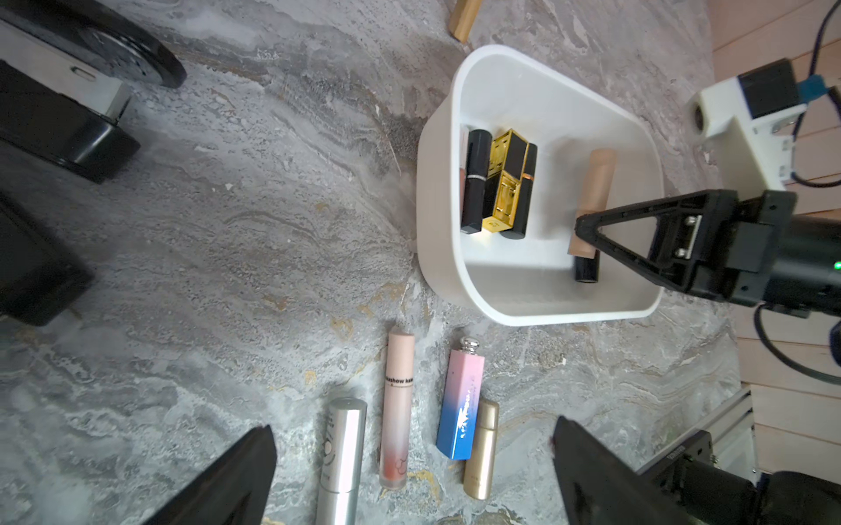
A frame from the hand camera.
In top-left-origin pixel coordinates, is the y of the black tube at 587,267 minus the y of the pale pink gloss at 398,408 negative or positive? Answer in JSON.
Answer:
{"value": "negative"}
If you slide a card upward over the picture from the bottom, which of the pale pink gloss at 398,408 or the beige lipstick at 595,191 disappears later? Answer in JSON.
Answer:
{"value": "the beige lipstick"}
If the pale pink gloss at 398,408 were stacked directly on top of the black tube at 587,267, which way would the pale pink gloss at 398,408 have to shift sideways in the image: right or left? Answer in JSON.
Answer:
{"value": "right"}
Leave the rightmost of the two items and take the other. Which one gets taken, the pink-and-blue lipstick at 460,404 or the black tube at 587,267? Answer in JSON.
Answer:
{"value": "the pink-and-blue lipstick"}
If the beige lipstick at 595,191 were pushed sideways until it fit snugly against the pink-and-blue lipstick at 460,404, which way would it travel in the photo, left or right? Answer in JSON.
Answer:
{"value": "left"}
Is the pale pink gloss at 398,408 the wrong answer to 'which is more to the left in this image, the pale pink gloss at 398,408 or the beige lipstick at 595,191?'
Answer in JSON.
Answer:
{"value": "no"}
